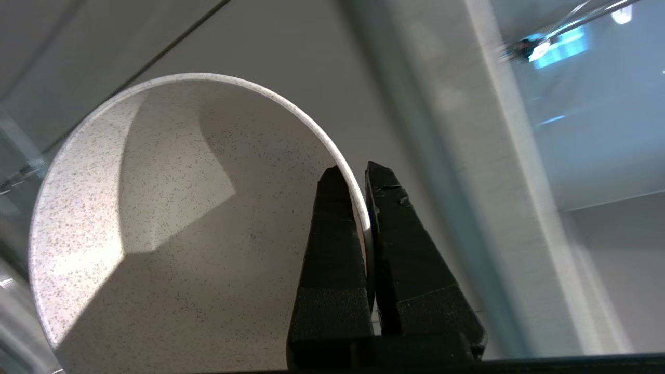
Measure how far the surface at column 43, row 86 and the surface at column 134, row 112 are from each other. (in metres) It's about 0.264 m.
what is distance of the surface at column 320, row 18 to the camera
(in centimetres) 21.7 cm or so.
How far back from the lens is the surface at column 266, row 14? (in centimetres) About 22.5 cm from the camera.
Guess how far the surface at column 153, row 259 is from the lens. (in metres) Around 0.167 m.
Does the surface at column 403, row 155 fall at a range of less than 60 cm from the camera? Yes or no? Yes.
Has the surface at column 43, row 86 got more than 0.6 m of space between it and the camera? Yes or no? No.
